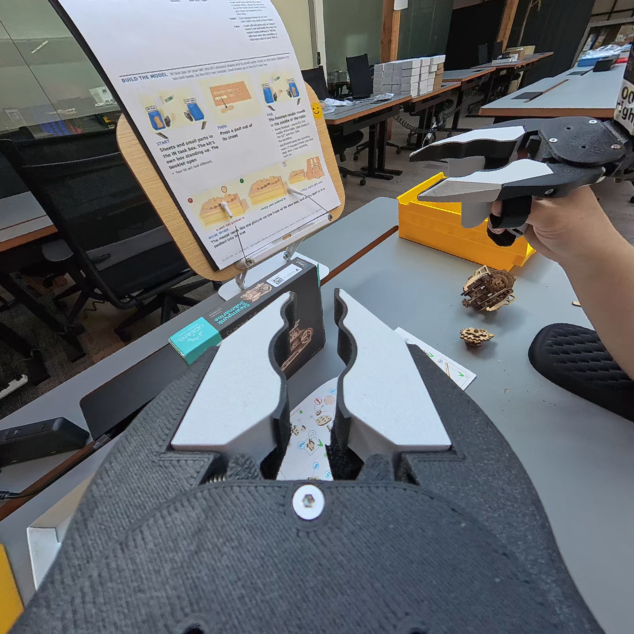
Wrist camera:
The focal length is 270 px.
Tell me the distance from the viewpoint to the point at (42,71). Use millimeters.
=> 2596 millimeters
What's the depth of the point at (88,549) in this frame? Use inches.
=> 1.9 inches
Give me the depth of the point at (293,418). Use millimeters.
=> 369 millimeters
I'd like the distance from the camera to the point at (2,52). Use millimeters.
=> 2406 millimeters
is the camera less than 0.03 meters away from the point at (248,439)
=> No
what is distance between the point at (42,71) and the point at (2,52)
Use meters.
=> 0.250 meters
